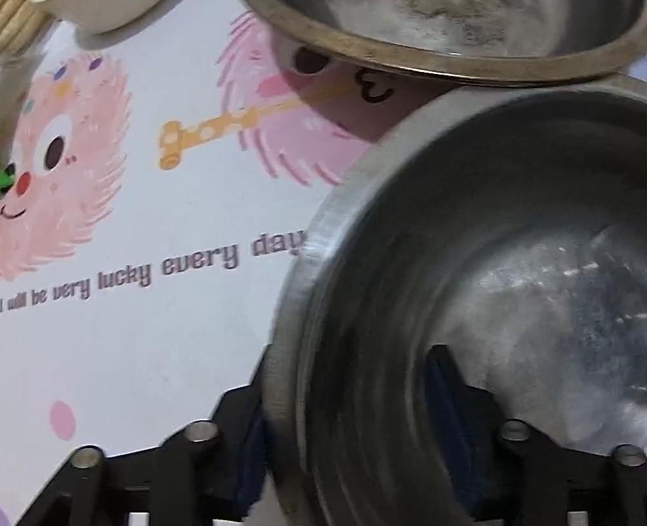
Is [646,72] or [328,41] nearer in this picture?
[328,41]

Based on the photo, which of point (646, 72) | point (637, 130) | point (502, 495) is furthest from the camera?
point (646, 72)

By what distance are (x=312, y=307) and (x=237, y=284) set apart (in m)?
0.065

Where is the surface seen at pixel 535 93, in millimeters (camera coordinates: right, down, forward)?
(56, -45, 88)

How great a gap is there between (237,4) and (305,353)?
19.0 centimetres

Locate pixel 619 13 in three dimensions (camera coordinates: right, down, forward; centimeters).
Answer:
(11.7, -10.1, 10.4)

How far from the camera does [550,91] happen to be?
87mm

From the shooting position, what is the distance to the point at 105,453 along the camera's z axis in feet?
0.474

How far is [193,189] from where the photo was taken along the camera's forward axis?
0.525 ft

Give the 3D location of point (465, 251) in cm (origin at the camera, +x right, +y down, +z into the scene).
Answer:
(4.5, -0.4, 12.1)

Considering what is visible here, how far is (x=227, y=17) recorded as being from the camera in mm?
180

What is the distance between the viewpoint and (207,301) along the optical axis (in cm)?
14.8

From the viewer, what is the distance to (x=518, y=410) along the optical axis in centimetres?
11.5

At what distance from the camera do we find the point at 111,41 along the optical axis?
200 millimetres

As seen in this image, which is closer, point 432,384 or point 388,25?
point 432,384

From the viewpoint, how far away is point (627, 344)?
0.111 metres

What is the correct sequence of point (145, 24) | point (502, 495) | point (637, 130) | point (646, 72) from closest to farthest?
1. point (502, 495)
2. point (637, 130)
3. point (646, 72)
4. point (145, 24)

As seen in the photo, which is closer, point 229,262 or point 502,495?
point 502,495

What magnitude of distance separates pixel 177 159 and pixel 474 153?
12.6 centimetres

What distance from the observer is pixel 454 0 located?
6.11 inches

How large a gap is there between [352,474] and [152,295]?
0.105 meters

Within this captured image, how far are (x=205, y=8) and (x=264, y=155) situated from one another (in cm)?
11.3

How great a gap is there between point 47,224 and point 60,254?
0.023 meters
